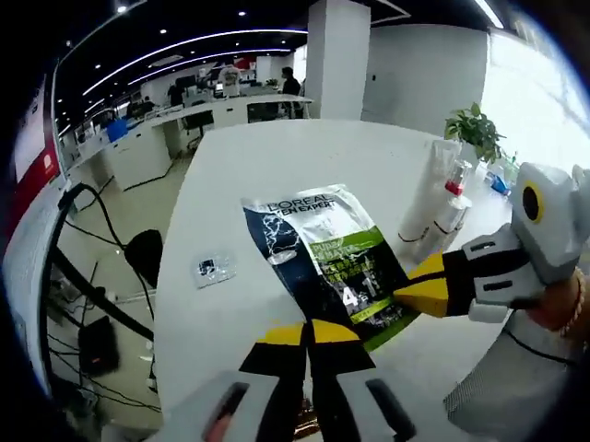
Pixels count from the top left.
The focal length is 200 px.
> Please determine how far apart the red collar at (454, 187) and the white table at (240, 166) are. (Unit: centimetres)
Approx. 48.9 cm
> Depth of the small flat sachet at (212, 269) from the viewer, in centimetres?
Approx. 25.2 cm
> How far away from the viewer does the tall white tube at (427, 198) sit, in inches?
Approx. 8.3 in
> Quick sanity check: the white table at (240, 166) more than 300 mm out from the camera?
Yes
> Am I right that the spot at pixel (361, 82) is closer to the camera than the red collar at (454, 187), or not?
No
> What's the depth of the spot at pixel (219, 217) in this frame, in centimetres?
Approx. 33.2 cm
